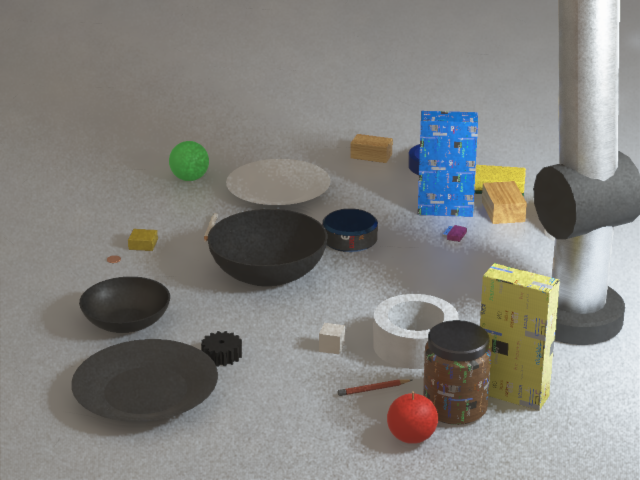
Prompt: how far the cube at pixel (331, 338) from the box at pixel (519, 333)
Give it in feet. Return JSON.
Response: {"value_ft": 0.9}

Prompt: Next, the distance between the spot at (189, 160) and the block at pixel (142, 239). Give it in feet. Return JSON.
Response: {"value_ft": 0.7}

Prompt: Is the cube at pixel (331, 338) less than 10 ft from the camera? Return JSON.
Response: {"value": true}

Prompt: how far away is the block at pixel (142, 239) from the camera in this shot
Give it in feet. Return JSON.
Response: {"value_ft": 7.0}

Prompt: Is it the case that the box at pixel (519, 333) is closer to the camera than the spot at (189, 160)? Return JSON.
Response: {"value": true}

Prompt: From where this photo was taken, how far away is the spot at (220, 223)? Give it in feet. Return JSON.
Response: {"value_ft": 6.8}

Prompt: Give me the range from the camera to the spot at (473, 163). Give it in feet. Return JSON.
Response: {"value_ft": 7.2}

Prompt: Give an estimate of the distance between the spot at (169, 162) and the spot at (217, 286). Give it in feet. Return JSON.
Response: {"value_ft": 1.2}

